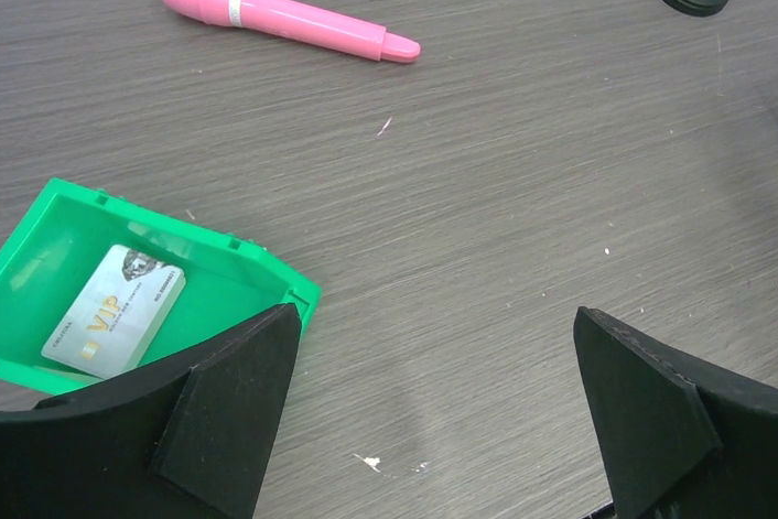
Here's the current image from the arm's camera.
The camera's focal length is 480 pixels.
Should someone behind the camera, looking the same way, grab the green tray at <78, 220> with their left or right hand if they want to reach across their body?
Right.

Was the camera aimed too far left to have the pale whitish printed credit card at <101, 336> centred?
No.

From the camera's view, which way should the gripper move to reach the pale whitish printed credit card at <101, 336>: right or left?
Left.

